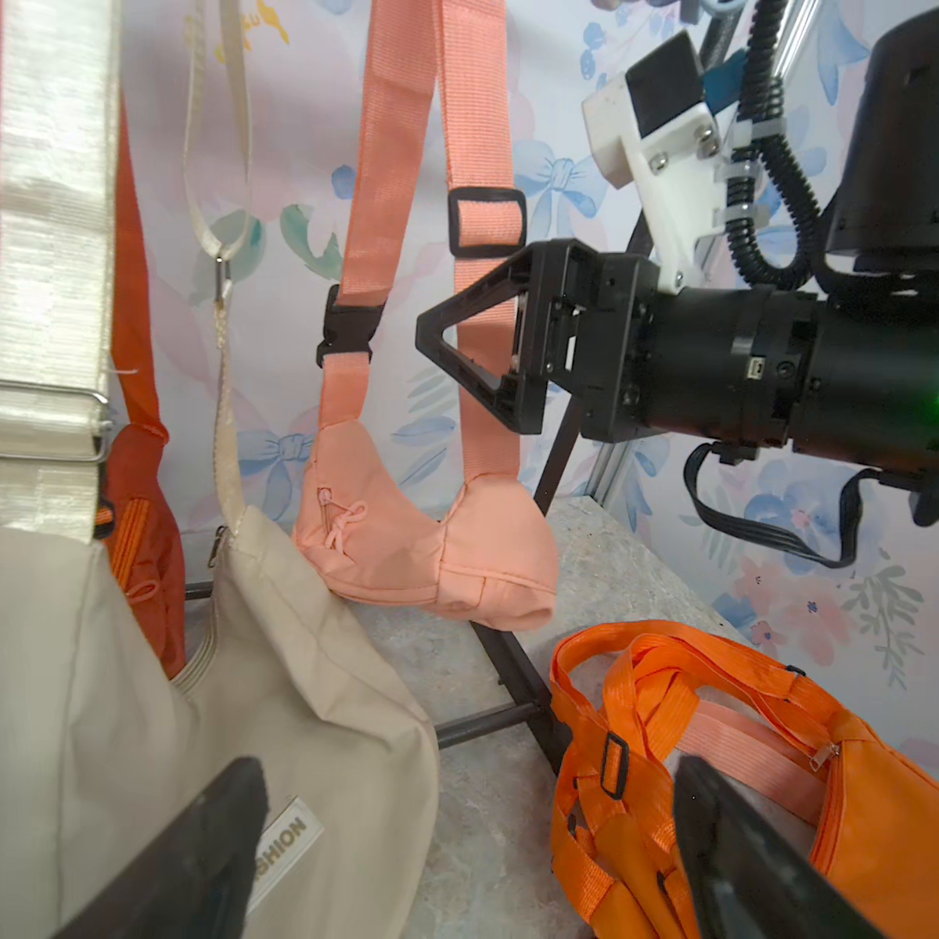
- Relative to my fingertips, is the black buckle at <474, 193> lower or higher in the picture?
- In the picture, the black buckle at <474, 193> appears higher than the fingertips.
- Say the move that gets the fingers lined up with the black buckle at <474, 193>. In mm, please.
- Shift 2 millimetres right and 88 millimetres up.
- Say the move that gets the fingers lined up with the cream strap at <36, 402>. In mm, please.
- Shift 138 millimetres left and 33 millimetres up.
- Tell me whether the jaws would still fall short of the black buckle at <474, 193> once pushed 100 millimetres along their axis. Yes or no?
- yes
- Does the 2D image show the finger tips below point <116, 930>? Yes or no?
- No.
